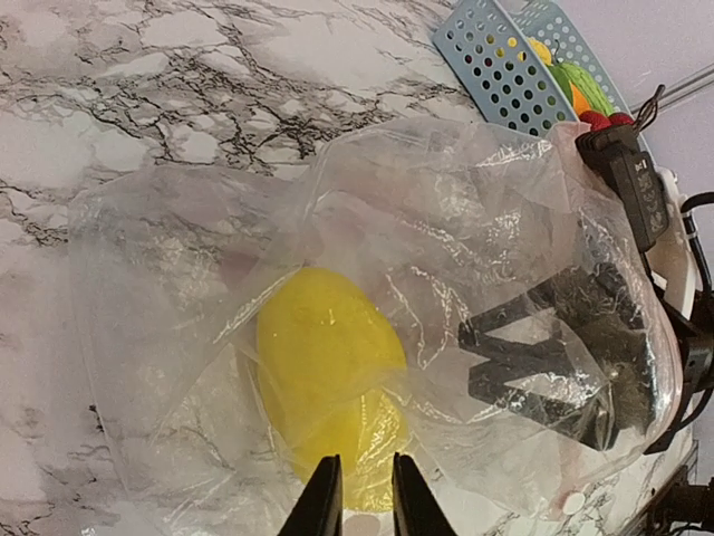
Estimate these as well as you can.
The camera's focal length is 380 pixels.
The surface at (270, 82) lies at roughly 8.6 inches from the camera.
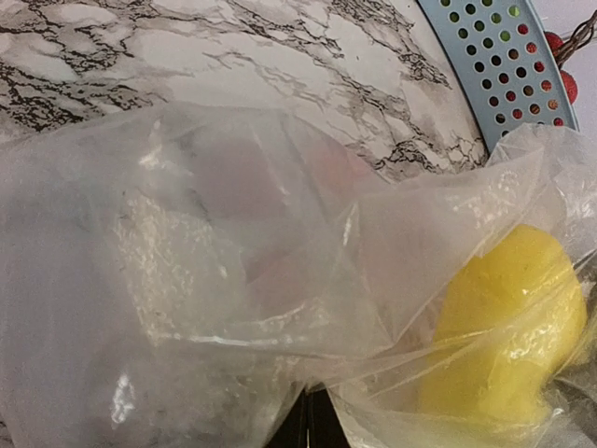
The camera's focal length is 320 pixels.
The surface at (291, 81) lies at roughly 4.6 inches from the camera.
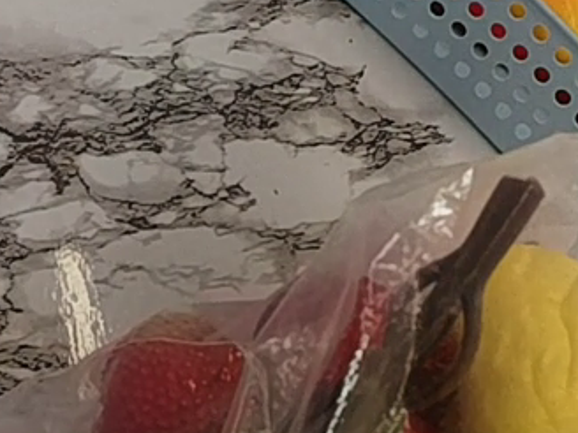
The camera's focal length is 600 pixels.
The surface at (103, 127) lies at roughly 8.7 inches from the camera.
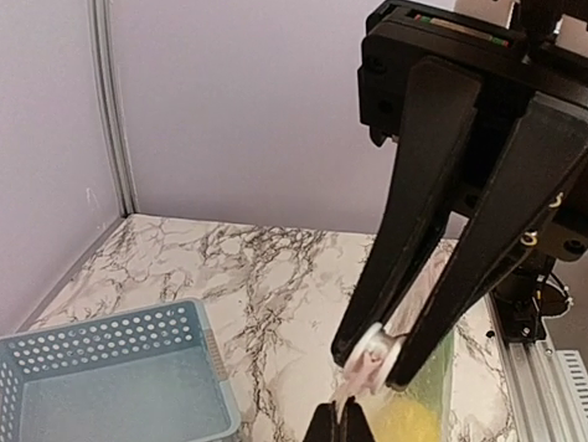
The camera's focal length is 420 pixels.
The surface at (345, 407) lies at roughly 3.5 inches from the camera.
